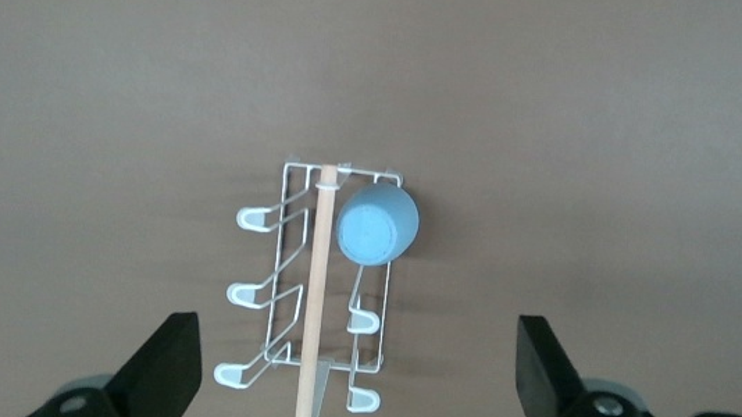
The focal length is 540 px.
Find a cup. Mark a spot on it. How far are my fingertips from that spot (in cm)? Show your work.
Where the fingertips would meet: pixel (358, 347), depth ≈ 16.4 cm
Cup: pixel (377, 225), depth ≈ 46.1 cm
Ahead = object depth − fingertip depth = 46.1 − 16.4 = 29.7 cm
Right of the fingertips ≈ -0.2 cm
Down from the fingertips ≈ 0.8 cm
Total distance = √(ahead² + right² + down²) = √(29.7² + (-0.2)² + 0.8²) = 29.7 cm
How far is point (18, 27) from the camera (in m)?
0.616
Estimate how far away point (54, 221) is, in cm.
62.1
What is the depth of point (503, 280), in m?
0.626
